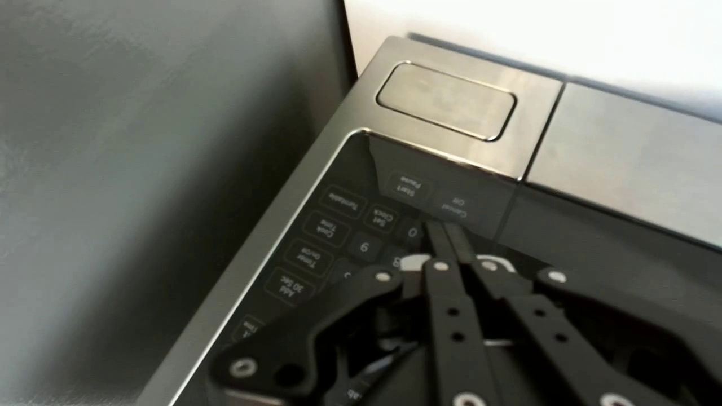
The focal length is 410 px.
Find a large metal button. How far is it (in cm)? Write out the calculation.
Position in the image: (445, 101)
Opposite edges: (387, 80), (508, 120)
Size in pixels = sqrt((508 - 387)**2 + (120 - 80)**2) = 127 px
Physical size ~ 6.3 cm
Distance from the camera = focal length * physical size / size in pixels = 410 * 6.3 / 127 = 20.3 cm
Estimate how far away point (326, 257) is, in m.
0.175
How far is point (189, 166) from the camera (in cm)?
22.7
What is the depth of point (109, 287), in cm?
21.8
